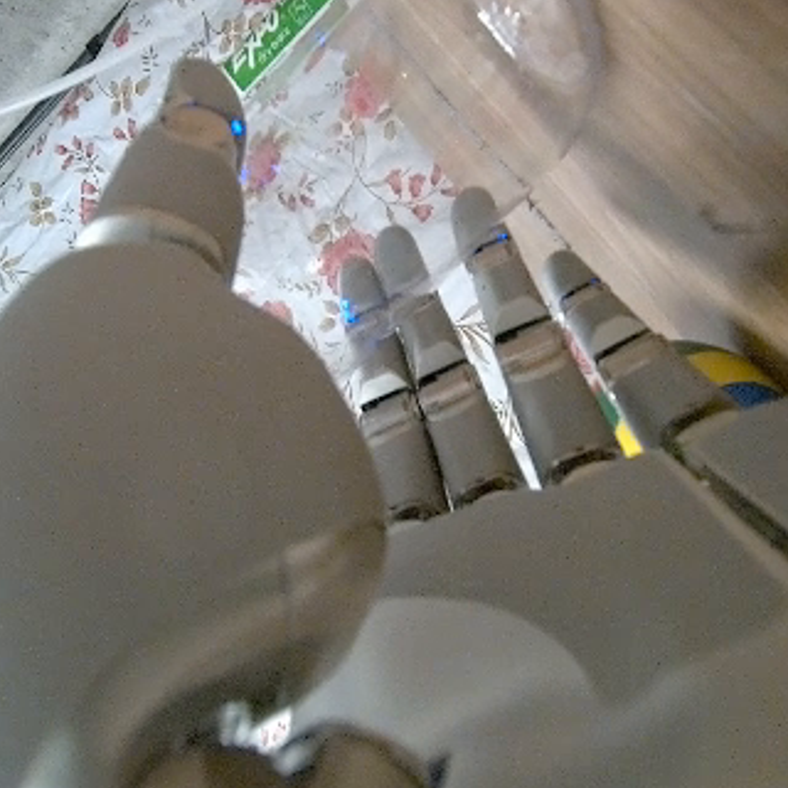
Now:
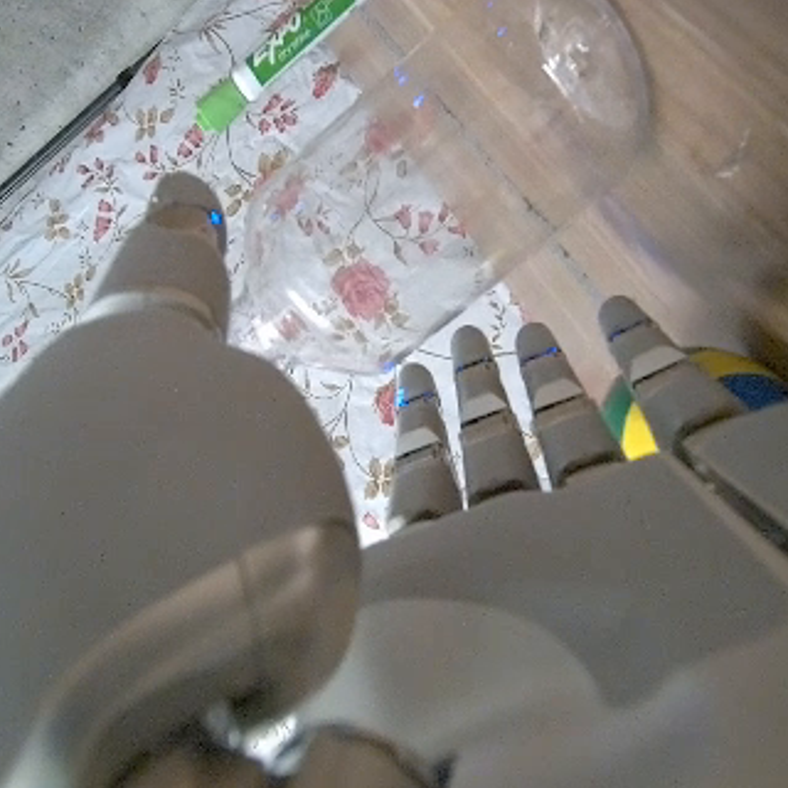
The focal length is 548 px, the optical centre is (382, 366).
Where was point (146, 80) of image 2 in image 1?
[117, 47]
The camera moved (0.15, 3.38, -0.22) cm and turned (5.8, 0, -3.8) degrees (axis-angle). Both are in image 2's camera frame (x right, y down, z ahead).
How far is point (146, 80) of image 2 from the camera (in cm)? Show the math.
Match in image 1: (117, 47)
Lens distortion: small, but non-square pixels can throw off triangulation
Depth by eye ~ 79.6 cm
